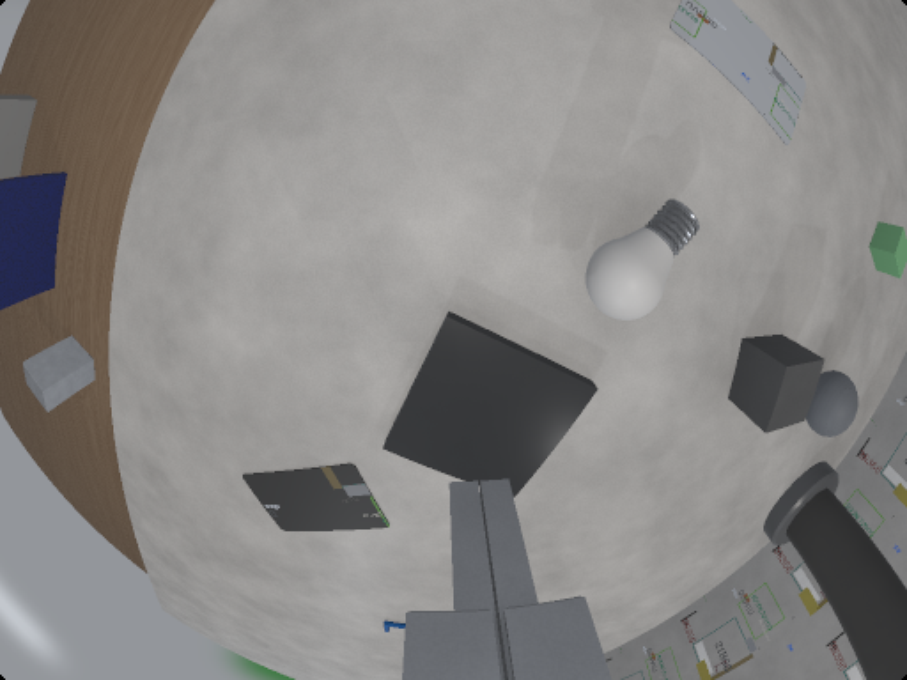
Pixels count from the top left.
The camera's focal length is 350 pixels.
gripper to the ball: go left or go right?
Right.

Per the end effector's camera, does it need to go up or down to point at the card at pixel (317, 498)?
Down.

Which side of the fingers is the card at pixel (736, 68) on, and how far over?
125 millimetres to the right.

Wrist camera view: which way, up or down, to aim the gripper at the ball?
Up.

side-to-side offset of the point at (571, 98) from fingertips
38 millimetres to the right.

Give the end-effector-frame move to the tile at pixel (486, 406), all three parts.
6 millimetres to the right; 13 millimetres up; 37 millimetres forward.

What is the remaining forward travel for the fingers to reach the card at pixel (317, 498)?
54 millimetres.

